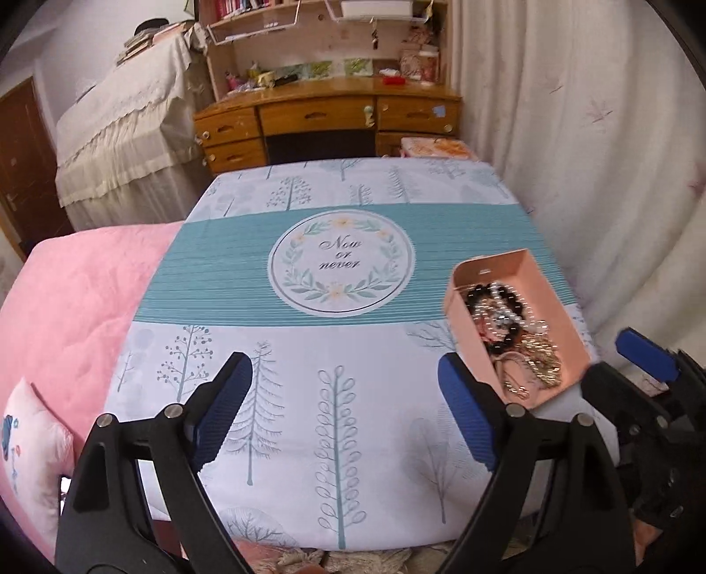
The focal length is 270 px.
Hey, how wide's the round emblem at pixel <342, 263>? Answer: 20.8 cm.
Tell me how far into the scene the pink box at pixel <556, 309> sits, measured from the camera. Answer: 25.1 cm.
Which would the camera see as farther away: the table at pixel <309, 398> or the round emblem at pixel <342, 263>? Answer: The round emblem.
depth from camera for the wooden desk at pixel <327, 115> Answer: 98.5 cm.
